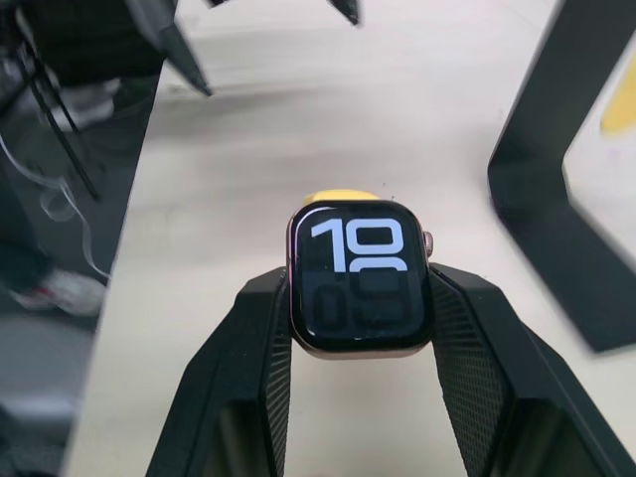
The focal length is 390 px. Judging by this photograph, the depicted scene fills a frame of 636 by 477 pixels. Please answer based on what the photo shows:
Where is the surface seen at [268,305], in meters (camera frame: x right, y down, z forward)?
(-0.010, 0.014, 0.079)

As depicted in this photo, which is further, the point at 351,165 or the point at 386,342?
the point at 351,165

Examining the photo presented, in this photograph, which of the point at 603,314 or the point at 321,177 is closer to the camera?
the point at 603,314

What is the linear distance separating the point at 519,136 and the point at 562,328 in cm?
10.0

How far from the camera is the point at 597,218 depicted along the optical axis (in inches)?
8.88

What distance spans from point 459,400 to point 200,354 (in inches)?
1.97

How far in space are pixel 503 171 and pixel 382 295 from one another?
171mm

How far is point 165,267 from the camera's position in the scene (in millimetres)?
196

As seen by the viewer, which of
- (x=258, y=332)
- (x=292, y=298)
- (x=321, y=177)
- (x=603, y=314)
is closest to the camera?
(x=258, y=332)

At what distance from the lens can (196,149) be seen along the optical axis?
264 millimetres

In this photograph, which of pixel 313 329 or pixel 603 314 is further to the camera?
pixel 603 314

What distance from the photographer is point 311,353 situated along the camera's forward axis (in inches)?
3.46

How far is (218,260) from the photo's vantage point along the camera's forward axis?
0.200 meters

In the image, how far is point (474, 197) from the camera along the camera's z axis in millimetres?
236

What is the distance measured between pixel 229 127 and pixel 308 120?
0.058 m

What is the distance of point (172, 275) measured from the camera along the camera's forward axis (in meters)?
0.193

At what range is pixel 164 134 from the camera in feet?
0.900

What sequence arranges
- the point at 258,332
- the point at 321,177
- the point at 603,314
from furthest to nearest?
the point at 321,177 → the point at 603,314 → the point at 258,332

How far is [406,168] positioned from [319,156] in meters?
0.058

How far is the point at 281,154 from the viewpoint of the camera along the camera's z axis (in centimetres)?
26.1

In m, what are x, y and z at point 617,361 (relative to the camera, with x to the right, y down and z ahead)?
(0.129, 0.054, 0.167)

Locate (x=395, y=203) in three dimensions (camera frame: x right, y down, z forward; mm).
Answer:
(21, -9, 108)

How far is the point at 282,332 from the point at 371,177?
0.181m
